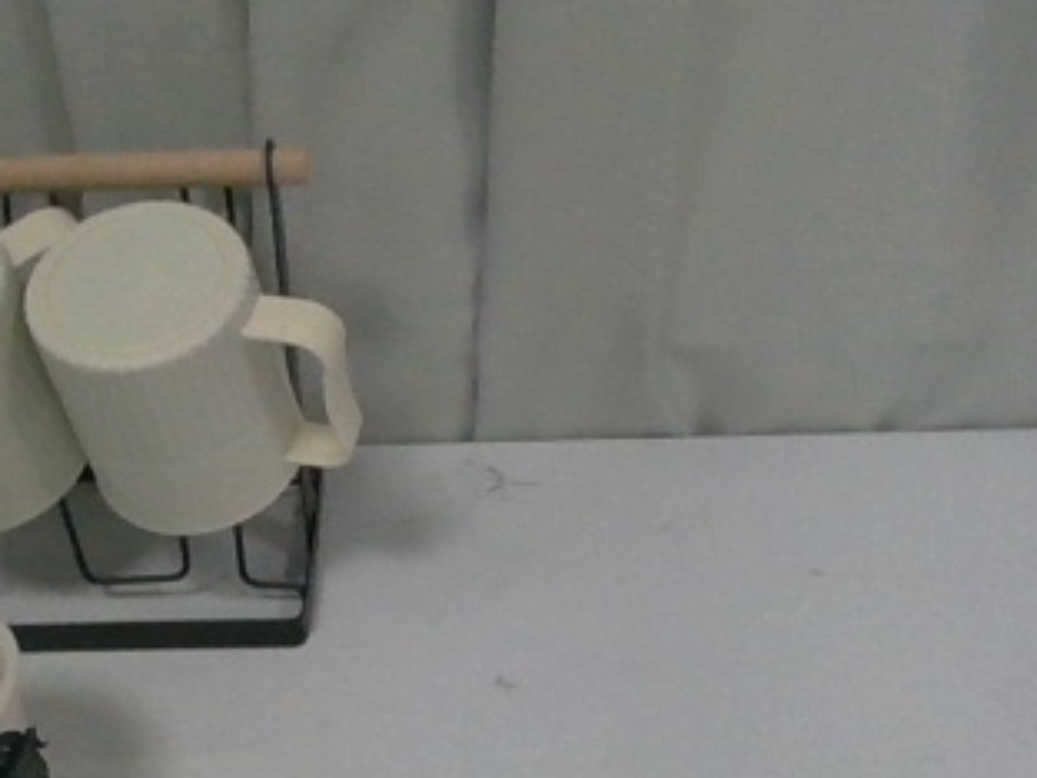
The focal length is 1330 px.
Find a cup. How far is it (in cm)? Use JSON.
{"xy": [161, 334], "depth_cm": 41.8}
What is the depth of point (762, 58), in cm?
51.1
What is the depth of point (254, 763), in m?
0.46
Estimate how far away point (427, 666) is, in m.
0.50
